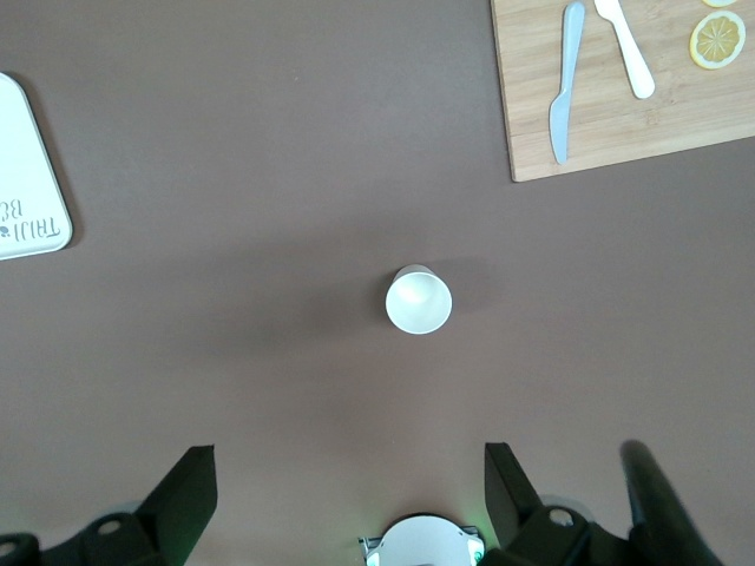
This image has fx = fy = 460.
- How wide does the hand have to open to take the cup (millimeters)? Just the number.
= 80
- camera to the cup distance pls
I need it in millimeters. Just the number.
= 559
